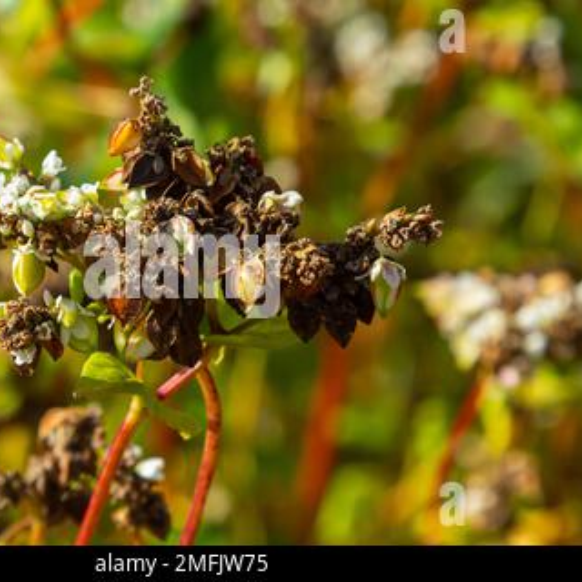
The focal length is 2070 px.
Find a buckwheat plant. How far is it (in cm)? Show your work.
Pixel: (164, 286)
Opposite edges: (8, 351), (430, 210)
Apparent size = √((430 − 8)² + (351 − 210)²) = 445 px
True size ≈ 4.7 cm
Distance = focal length × true size ÷ apparent size = 2070 × 4.7 ÷ 445 = 21.9 cm
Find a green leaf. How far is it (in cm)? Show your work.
Pixel: (128, 384)
Opposite edges: (84, 364), (199, 431)
Apparent size = √((199 − 84)² + (431 − 364)²) = 133 px
True size ≈ 1.4 cm
Distance = focal length × true size ÷ apparent size = 2070 × 1.4 ÷ 133 = 21.8 cm
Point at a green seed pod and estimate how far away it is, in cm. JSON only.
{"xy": [386, 284], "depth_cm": 21.9}
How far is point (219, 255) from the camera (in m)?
0.218
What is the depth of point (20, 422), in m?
0.317
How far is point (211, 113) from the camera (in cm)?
33.6
